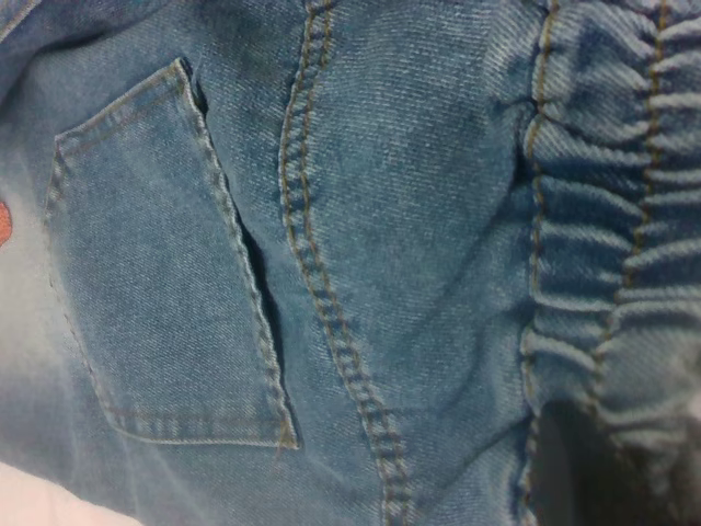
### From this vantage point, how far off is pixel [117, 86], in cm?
22.8

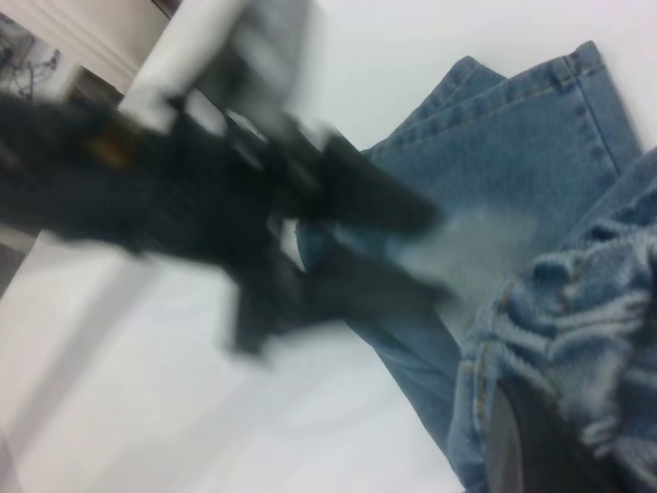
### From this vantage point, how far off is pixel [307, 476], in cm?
41.1

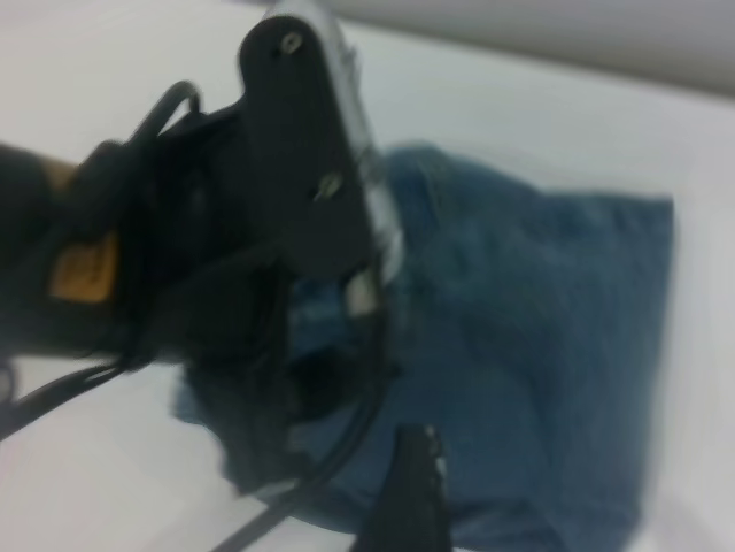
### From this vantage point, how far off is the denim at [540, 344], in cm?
39.9

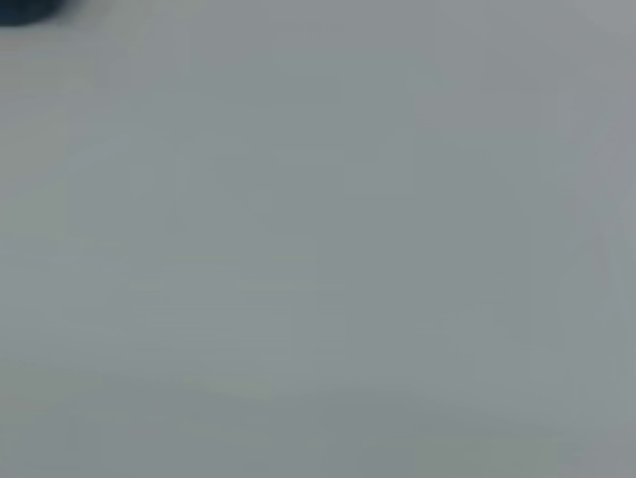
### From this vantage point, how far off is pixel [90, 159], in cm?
53.2

